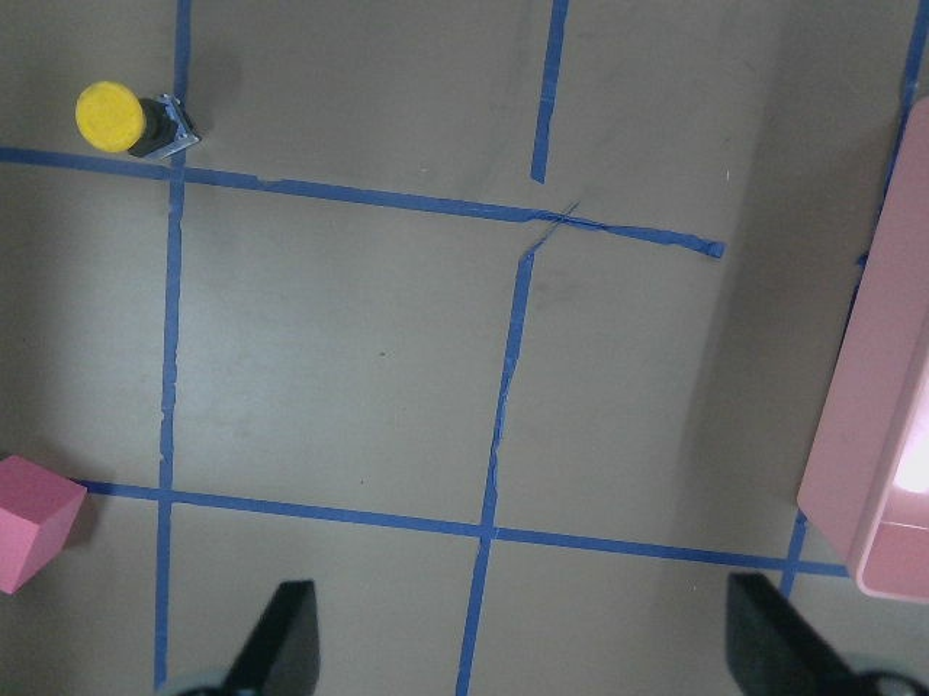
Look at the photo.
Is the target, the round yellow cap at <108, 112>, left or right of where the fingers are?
Left
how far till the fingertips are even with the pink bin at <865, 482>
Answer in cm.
26cm
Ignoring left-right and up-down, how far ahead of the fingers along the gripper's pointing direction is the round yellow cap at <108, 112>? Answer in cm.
24cm
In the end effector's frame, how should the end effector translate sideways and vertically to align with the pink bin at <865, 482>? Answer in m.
0.24m to the right, 0.06m down
